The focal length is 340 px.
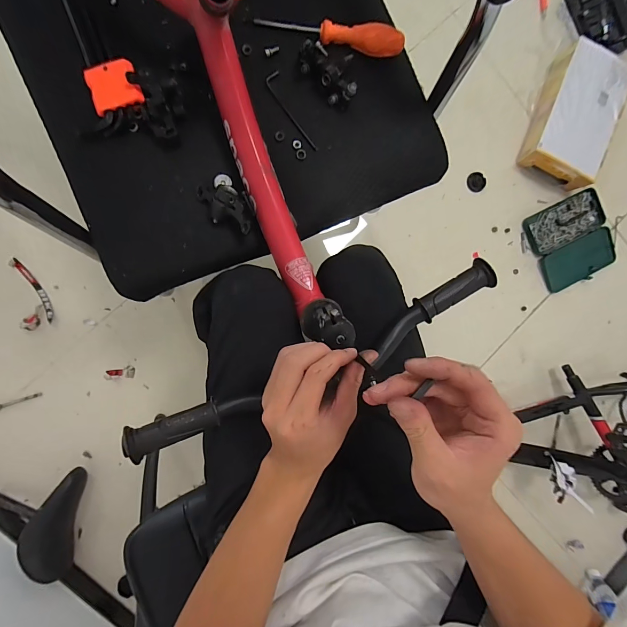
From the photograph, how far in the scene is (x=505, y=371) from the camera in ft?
3.230

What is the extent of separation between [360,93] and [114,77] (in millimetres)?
292

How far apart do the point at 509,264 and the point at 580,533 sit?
0.869 metres

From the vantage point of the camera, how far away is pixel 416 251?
945mm

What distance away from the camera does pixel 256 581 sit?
272mm

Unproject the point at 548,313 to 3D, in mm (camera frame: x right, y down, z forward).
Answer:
(703, -1, 1004)

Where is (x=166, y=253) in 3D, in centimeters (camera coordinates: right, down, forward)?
(-18.0, -7.3, 41.0)

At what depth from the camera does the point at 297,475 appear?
0.289 meters

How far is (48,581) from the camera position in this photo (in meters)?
0.716

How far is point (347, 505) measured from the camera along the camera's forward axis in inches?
14.85

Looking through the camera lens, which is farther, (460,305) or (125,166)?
(460,305)

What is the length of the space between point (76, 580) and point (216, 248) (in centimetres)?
89.5

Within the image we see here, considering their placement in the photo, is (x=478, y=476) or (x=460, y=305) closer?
(x=478, y=476)

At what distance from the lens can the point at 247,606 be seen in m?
0.268

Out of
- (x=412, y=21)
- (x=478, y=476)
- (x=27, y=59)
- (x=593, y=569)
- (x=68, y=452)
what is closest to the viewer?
(x=478, y=476)

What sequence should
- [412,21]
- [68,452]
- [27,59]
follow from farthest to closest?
[412,21] > [68,452] > [27,59]

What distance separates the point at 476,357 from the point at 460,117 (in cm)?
66.9

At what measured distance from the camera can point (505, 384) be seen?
0.979m

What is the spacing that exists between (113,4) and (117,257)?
30.1cm

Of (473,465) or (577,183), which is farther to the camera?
(577,183)

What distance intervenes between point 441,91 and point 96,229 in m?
0.470

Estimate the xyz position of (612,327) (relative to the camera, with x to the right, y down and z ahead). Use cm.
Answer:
(93.1, 4.4, 104.4)

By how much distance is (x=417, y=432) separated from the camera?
213 mm
